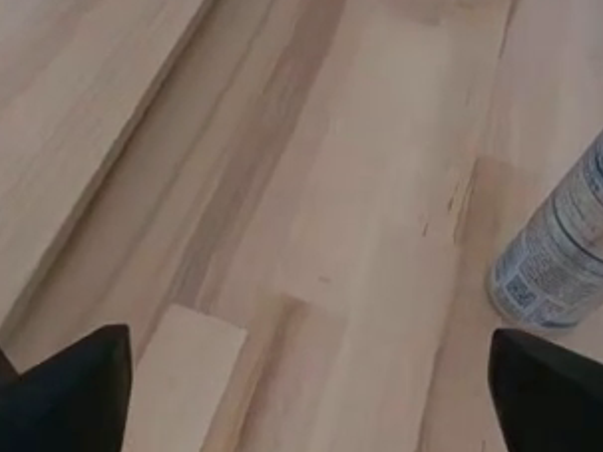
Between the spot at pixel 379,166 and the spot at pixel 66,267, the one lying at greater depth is the spot at pixel 379,166.
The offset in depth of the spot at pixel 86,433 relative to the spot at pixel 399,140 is -33 cm.
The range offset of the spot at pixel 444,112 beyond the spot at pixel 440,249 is 6 cm.
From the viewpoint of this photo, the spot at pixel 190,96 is 40 cm away.
